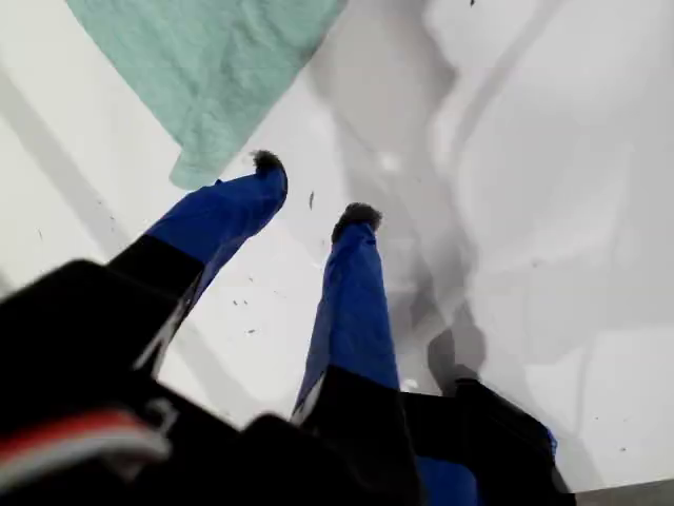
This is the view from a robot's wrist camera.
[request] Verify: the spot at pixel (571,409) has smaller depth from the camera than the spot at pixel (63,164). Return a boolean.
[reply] true
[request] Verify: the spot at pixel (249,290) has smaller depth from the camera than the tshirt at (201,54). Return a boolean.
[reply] false
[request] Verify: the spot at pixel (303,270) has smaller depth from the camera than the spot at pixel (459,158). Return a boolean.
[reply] false
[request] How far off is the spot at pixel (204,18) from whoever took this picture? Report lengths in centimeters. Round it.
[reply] 29 cm
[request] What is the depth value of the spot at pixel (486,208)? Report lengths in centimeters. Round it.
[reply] 27 cm
